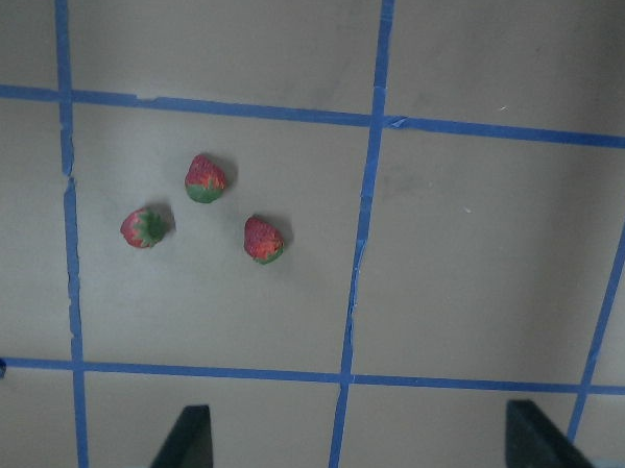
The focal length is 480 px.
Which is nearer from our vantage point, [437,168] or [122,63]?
[122,63]

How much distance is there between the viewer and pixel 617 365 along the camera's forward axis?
18.17 inches

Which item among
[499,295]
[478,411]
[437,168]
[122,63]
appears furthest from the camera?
[478,411]

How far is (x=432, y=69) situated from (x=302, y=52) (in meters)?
0.103

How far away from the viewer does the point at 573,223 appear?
42.1 centimetres

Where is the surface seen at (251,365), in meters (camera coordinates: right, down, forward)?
(-0.056, 0.121, 0.445)

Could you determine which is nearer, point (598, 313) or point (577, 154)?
point (577, 154)

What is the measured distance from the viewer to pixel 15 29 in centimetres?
36.1

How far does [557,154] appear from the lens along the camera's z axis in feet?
1.326

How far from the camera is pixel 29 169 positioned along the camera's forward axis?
38.8cm

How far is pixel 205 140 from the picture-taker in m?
0.390

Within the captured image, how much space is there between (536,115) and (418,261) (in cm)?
15.4

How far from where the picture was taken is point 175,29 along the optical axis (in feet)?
1.201

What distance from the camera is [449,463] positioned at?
48.4 centimetres

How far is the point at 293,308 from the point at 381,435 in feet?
0.529

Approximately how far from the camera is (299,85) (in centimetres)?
38.1

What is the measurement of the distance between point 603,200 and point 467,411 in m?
0.232

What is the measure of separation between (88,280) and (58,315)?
4.3cm

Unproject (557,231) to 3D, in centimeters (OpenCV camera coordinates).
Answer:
(21.5, -0.2, 42.2)

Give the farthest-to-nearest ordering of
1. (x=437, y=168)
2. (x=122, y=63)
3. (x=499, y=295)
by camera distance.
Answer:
(x=499, y=295), (x=437, y=168), (x=122, y=63)

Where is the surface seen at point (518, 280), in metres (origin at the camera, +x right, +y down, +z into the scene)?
(0.185, 0.042, 0.433)

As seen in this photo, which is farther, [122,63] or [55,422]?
[55,422]

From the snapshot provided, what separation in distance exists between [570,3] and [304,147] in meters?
0.234
